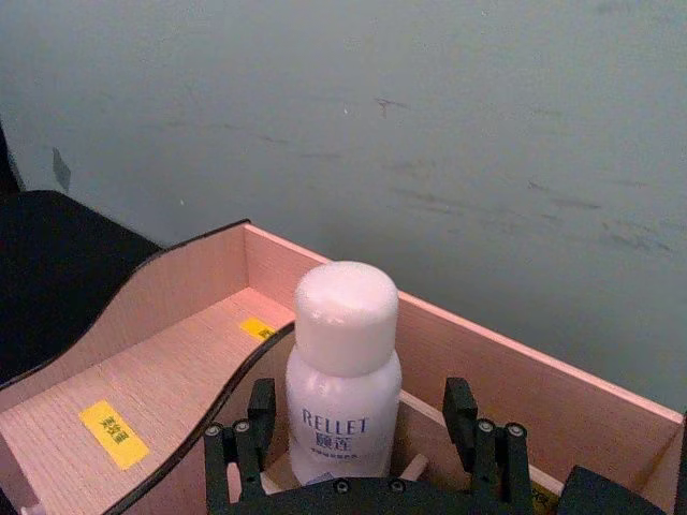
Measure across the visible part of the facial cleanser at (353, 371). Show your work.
Actual size ~ 4.2 cm
Opposite edges: (286, 374), (401, 369)
Apparent size = sqrt((401 - 286)**2 + (374 - 369)**2) = 115 px
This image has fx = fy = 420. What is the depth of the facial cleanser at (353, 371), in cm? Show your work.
Depth = focal length * actual size / apparent size = 420 * 4.2 / 115 = 15.3 cm
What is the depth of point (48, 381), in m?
0.237
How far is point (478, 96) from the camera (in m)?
0.250
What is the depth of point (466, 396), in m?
0.149
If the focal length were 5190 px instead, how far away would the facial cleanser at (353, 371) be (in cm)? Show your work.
Depth = focal length * actual size / apparent size = 5190 * 4.2 / 115 = 189.5 cm
